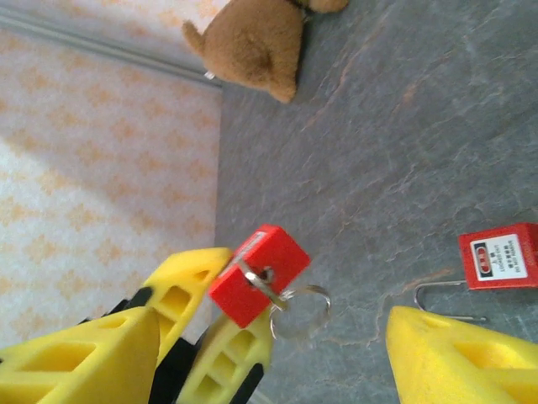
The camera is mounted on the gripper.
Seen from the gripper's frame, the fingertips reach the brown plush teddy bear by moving 1.3 in to the left, 2.6 in up and 16.6 in forward.
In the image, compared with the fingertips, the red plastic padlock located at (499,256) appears higher.
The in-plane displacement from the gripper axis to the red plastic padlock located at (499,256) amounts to 5.8 in to the right and 2.1 in down.
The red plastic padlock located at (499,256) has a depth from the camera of 8.3 in.
